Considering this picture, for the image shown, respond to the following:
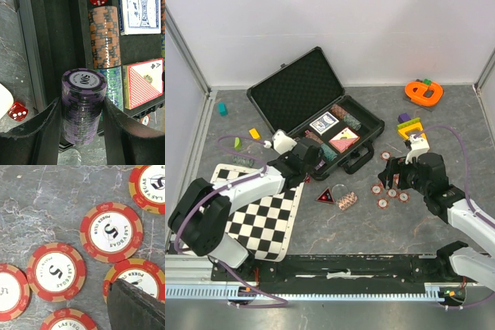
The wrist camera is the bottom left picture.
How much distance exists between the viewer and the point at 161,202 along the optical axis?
0.237 m

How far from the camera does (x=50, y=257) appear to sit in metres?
0.241

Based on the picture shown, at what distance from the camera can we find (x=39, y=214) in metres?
0.247

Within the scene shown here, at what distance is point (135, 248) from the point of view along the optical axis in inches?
9.26

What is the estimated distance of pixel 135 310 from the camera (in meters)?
0.120

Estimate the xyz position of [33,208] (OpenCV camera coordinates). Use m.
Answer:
(-0.035, -0.028, 0.248)

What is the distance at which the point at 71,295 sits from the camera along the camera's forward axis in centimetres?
23.6

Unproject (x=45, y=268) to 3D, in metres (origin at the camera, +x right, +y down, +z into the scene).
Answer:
(-0.026, 0.014, 0.240)

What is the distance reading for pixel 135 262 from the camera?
23.4cm

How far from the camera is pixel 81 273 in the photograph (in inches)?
9.32

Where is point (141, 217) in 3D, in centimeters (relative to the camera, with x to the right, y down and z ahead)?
(3.7, -2.0, 24.0)

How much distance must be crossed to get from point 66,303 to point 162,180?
10.0 centimetres

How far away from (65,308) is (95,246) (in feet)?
0.148

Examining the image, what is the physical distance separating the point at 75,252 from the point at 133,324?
12.1 centimetres

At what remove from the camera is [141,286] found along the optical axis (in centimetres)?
23.2
